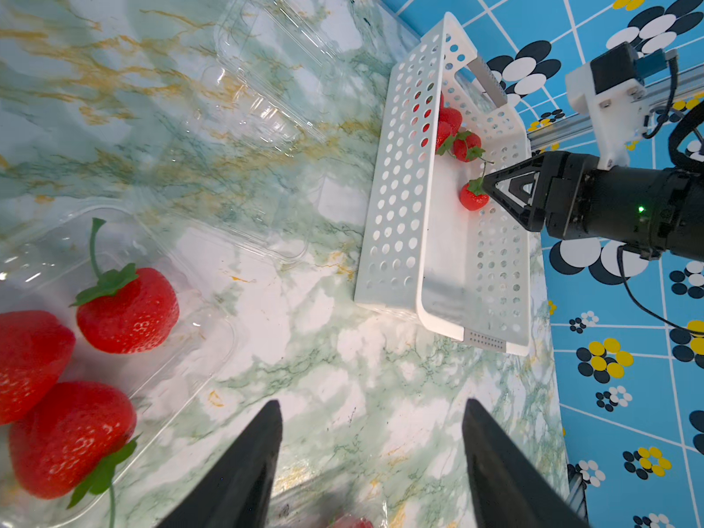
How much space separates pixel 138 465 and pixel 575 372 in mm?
791

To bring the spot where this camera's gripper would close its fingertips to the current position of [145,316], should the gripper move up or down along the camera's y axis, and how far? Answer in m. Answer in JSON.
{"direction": "up", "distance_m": 0.022}

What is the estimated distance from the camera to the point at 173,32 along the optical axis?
0.196 metres

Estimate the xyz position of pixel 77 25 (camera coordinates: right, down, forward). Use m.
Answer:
(-0.152, -0.124, 0.165)

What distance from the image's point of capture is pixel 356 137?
0.974ft

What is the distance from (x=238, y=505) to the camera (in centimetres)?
7.3

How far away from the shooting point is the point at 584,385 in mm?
639

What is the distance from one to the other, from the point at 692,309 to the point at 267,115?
0.770 metres

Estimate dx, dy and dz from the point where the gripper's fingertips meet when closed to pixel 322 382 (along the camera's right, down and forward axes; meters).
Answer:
(-0.028, 0.045, 0.152)

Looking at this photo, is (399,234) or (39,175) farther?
(399,234)

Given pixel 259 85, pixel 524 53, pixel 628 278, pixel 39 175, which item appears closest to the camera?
pixel 39 175

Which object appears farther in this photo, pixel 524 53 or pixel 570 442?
pixel 570 442

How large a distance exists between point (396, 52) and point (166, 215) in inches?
12.70

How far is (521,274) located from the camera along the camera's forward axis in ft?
1.099

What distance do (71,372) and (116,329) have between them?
1.57 inches

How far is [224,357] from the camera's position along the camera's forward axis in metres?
0.202

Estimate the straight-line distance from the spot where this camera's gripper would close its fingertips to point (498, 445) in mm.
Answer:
39

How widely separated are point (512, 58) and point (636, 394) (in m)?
0.654

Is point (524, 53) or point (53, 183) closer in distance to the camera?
point (53, 183)

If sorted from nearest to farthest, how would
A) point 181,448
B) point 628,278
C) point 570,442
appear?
point 181,448 < point 628,278 < point 570,442

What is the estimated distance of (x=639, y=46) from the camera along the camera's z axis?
0.450 metres

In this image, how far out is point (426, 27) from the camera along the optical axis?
420 mm

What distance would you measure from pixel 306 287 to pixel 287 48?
0.635ft

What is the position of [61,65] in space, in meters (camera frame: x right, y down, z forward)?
(-0.154, -0.099, 0.160)

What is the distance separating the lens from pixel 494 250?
37.3cm

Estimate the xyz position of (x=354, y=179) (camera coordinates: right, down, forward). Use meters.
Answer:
(0.004, -0.079, 0.290)

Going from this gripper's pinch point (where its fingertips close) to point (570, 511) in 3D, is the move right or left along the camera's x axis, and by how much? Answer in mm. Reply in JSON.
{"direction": "right", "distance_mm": 37}
